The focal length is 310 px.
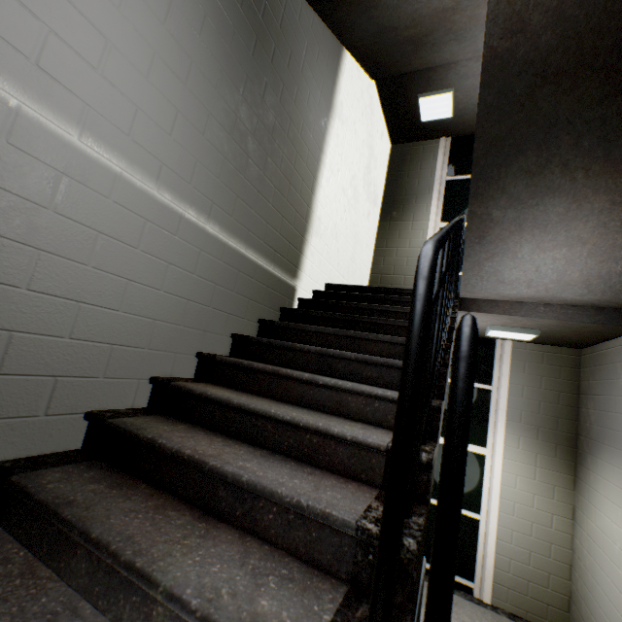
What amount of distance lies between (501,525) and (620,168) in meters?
4.26

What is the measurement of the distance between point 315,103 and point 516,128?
197 centimetres

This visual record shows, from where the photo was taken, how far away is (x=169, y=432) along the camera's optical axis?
1375 millimetres

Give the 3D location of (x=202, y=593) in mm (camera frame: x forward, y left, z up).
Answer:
(755, 263, -686)

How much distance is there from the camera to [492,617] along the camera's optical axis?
3666mm

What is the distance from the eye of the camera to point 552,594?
12.2ft

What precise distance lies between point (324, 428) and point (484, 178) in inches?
84.7

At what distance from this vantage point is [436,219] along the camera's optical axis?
5.45m

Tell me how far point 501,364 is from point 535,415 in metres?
0.75

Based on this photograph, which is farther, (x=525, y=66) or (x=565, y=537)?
(x=565, y=537)

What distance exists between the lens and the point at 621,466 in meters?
2.87

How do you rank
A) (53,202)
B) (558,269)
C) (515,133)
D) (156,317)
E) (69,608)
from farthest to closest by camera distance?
(558,269)
(515,133)
(156,317)
(53,202)
(69,608)

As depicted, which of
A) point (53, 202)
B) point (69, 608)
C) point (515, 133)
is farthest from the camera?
point (515, 133)

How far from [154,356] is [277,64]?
2.47 metres

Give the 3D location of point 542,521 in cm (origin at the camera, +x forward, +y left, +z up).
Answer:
(389, -290, -263)

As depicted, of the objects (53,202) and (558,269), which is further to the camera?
(558,269)

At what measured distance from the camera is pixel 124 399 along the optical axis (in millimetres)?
1640

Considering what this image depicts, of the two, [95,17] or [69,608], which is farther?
[95,17]

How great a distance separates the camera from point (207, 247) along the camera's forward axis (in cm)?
205

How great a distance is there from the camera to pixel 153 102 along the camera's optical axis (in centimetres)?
162

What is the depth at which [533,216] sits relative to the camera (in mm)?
2357

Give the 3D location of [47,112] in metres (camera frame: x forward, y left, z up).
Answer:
(1.23, 1.04, 0.79)

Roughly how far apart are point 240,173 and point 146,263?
103 centimetres
